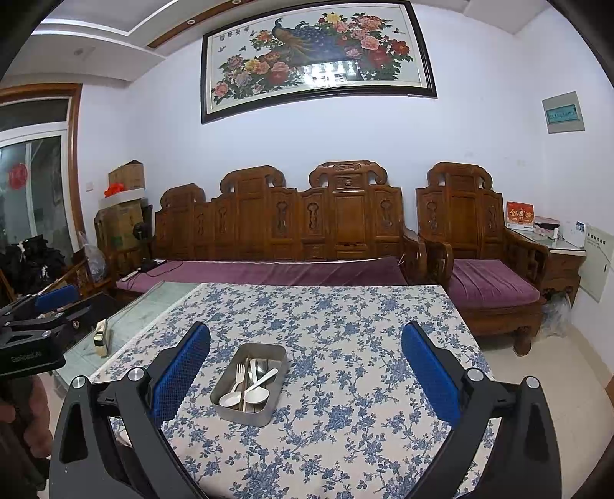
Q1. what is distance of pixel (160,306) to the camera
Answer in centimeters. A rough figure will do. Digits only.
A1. 87

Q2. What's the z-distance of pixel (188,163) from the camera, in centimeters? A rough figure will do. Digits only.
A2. 175

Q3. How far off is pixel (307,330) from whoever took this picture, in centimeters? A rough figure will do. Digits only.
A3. 68

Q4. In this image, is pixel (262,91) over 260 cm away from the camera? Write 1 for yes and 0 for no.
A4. 0

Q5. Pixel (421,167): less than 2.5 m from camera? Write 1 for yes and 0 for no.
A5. 1

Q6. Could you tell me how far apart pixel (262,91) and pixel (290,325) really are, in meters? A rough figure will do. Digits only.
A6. 1.64

